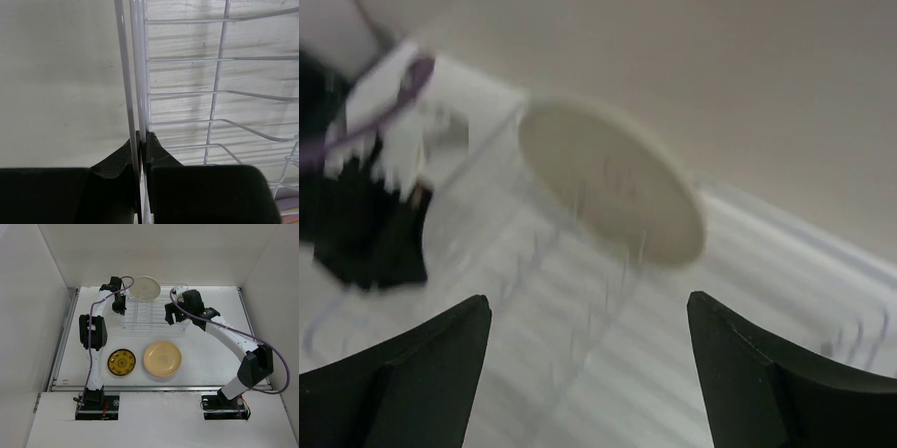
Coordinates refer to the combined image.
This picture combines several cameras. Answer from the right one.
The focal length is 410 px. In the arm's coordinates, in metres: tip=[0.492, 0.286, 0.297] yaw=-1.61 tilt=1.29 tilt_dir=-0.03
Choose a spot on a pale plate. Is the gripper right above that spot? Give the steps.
Pale plate: pixel (611, 180)
Where the gripper would land: (609, 381)
Error right in the image ≈ 0.008 m
Error up in the image ≈ 0.155 m
Image right, in the arm's axes = (cos(yaw), sin(yaw)) = (cos(-1.61), sin(-1.61)) = (-0.039, -0.999)
Image up, in the arm's axes = (-sin(yaw), cos(yaw)) = (0.999, -0.039)
Move = error right * image right + error up * image up = 0.008 * (-0.039, -0.999) + 0.155 * (0.999, -0.039) = (0.155, -0.014) m
New position = tip + move = (0.492, 0.286) + (0.155, -0.014) = (0.647, 0.272) m
Length of the move = sqrt(0.155^2 + (-0.014)^2) = 0.156 m
Lined up (within 0.02 m)? 0.156 >= 0.02, so no
